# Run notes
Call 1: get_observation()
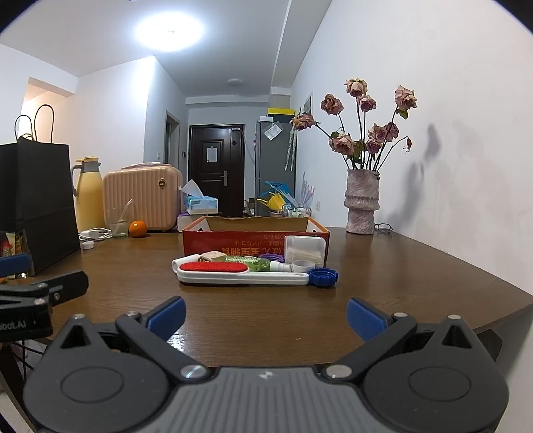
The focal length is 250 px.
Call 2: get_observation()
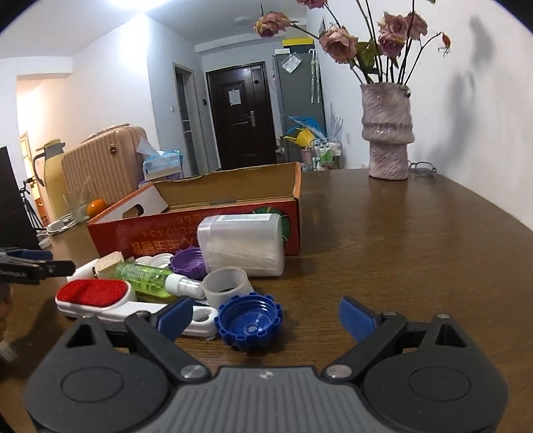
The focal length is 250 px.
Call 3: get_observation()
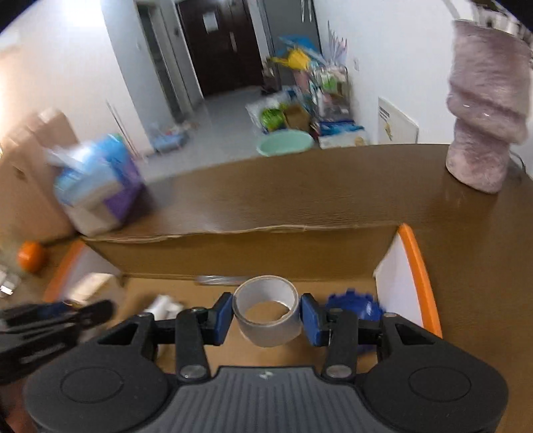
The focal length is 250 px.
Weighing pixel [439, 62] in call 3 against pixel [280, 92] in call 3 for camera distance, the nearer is pixel [439, 62] in call 3.
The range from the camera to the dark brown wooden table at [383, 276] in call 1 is 468 mm.
